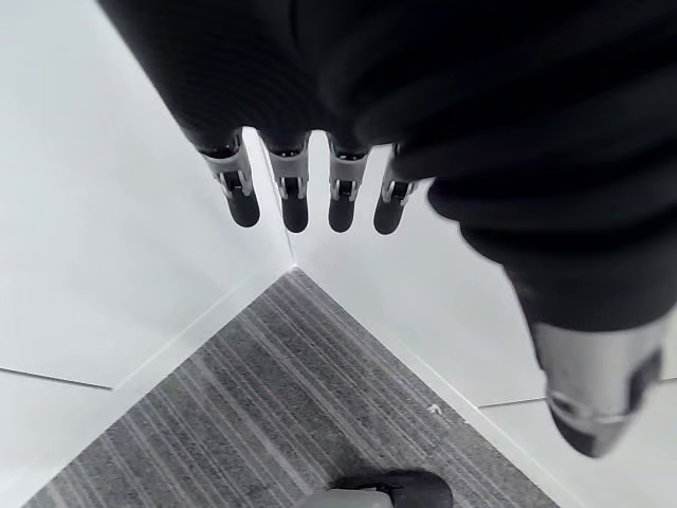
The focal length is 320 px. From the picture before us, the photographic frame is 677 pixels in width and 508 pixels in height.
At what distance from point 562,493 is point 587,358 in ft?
1.886

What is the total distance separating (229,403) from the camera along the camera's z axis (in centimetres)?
60.6

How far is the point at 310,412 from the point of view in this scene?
0.597 metres

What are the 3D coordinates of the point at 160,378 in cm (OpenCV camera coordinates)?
(-35.3, 22.4, 61.0)

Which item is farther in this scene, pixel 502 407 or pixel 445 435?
pixel 445 435

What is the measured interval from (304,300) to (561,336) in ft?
1.994

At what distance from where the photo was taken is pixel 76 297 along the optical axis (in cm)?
33.1

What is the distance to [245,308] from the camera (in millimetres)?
674

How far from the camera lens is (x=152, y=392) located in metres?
0.616

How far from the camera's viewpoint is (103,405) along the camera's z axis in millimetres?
525

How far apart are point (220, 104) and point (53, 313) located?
0.374 meters

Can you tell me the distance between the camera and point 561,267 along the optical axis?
6.1 cm

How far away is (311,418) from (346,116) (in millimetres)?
620

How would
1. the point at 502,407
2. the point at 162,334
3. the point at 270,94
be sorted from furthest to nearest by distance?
the point at 162,334, the point at 502,407, the point at 270,94

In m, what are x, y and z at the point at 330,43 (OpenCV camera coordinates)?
(-0.002, -0.034, 0.051)

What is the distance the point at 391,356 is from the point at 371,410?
0.105 m

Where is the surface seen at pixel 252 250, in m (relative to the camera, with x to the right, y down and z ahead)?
(-0.158, -0.017, 0.538)

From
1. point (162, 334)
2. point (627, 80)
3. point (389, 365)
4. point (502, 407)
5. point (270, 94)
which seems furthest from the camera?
point (389, 365)

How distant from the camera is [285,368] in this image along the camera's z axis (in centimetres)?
62.7

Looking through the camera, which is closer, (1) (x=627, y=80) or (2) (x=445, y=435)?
(1) (x=627, y=80)

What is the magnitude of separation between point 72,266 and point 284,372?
41.0 cm

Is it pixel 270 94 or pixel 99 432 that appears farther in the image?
pixel 99 432

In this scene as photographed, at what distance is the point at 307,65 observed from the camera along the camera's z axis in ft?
0.192
